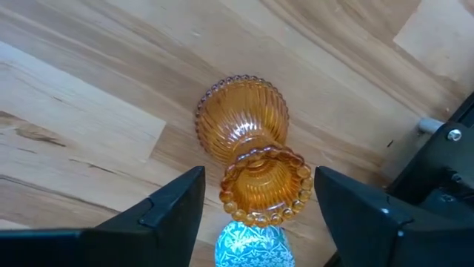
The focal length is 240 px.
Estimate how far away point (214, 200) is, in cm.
20.5
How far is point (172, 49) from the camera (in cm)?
16.0
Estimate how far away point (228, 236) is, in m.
0.19
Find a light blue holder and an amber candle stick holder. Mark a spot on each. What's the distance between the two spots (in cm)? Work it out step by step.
Light blue holder: at (250, 247), depth ≈ 17.7 cm
Amber candle stick holder: at (242, 117), depth ≈ 14.9 cm
Difference across the image ≈ 9.4 cm
Depth difference = 17.7 - 14.9 = 2.8 cm
Distance = √(difference across the image² + depth difference²) = √(9.4² + 2.8²) = 9.8 cm
